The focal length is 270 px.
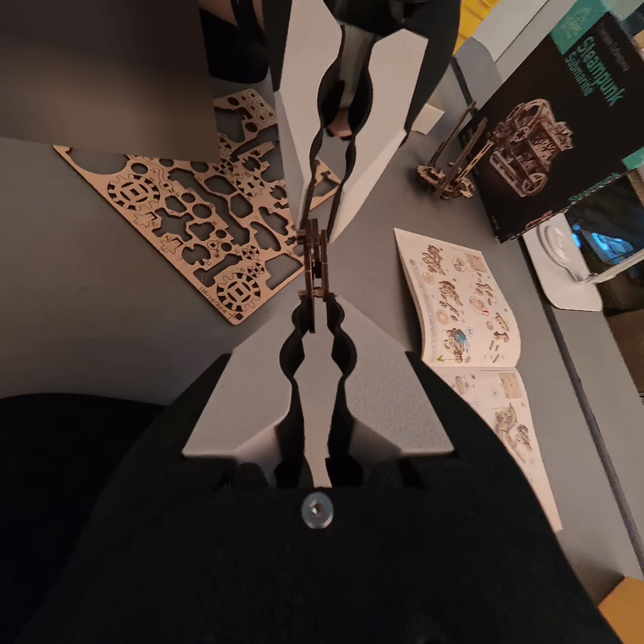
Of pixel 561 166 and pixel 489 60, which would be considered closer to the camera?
pixel 561 166

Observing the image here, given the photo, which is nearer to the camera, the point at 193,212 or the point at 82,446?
the point at 82,446

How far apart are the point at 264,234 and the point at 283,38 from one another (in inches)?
4.70

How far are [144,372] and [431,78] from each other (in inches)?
8.58

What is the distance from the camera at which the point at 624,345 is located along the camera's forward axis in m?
1.982

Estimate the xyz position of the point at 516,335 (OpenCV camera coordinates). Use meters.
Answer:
(0.217, 0.015, 0.301)

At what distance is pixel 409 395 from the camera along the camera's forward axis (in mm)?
78

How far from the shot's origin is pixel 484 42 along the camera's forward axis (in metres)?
2.457

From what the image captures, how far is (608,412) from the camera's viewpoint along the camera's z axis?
1.174ft

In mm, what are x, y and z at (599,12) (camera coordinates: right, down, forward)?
(283, -316, 275)

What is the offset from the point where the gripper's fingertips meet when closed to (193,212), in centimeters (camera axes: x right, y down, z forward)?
(-9.4, -6.8, 4.7)

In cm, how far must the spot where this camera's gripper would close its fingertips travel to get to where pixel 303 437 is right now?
9.5

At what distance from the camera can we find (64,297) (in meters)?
0.155

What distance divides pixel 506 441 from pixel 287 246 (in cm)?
27.8

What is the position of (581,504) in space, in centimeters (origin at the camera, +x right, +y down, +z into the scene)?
(26.9, 18.9, 28.0)

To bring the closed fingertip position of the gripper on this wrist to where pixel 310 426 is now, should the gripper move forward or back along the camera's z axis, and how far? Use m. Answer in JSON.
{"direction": "forward", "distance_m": 0.037}

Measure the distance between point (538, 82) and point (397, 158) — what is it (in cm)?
18.5

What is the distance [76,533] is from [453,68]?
77.8 centimetres

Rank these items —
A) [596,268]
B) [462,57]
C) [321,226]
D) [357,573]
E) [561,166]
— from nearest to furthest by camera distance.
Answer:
1. [357,573]
2. [321,226]
3. [561,166]
4. [462,57]
5. [596,268]

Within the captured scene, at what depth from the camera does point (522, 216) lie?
0.347m

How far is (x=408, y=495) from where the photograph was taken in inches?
2.06

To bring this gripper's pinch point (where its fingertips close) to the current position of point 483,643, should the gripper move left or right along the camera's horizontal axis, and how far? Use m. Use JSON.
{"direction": "right", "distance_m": 0.024}

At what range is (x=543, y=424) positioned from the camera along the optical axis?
0.296m

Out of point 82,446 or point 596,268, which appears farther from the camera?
point 596,268

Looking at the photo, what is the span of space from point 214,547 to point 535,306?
447 mm

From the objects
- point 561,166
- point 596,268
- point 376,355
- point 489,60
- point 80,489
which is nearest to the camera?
point 376,355

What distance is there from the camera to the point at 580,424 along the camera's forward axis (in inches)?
12.71
